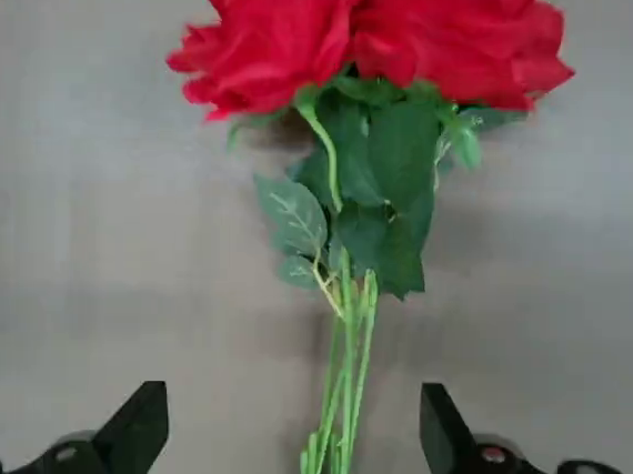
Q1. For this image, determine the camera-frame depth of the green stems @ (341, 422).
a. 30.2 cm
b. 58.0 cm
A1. a.

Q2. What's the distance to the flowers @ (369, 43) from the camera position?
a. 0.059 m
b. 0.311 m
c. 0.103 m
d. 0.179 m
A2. d.

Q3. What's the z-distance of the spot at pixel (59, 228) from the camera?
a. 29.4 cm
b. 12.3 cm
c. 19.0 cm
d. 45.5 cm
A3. a.

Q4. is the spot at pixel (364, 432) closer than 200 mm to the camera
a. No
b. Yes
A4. a.

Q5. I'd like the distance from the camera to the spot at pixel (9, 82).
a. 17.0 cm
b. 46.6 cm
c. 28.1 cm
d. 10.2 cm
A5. c.

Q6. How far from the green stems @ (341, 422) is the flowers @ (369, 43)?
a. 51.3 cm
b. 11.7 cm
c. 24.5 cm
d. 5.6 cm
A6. c.

